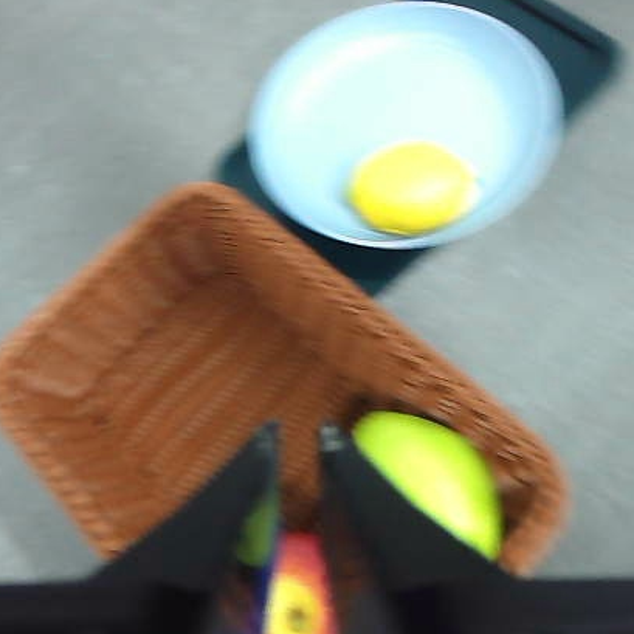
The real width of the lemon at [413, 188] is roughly 7.3 centimetres.
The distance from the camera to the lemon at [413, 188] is 42.5 centimetres.
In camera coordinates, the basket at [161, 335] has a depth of 47.3 centimetres.
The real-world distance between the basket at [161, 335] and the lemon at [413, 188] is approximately 19.1 centimetres.
